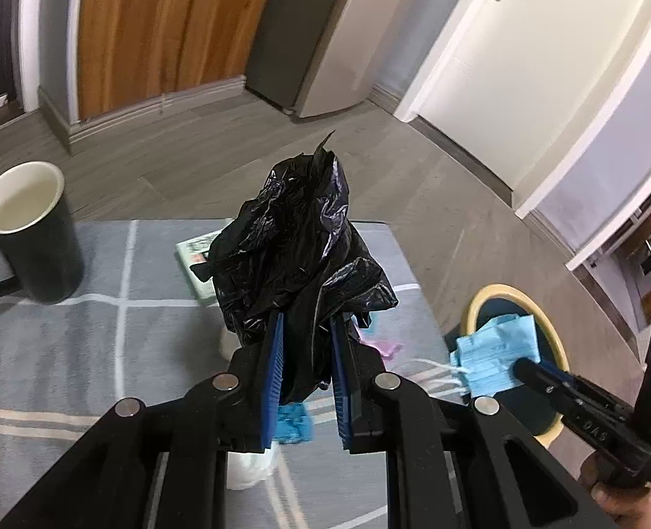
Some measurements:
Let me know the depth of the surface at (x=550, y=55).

Close to 1.003 m.

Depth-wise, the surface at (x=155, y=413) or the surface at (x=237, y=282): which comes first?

The surface at (x=155, y=413) sits closer.

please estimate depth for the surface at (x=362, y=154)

About 1.052 m from the camera.

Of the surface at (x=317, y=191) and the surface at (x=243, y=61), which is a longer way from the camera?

The more distant is the surface at (x=243, y=61).

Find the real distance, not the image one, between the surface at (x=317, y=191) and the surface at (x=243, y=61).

I get 1.019 m.

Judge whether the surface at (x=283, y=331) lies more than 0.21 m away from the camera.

No

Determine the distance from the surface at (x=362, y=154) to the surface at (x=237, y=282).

It's about 1.015 m.

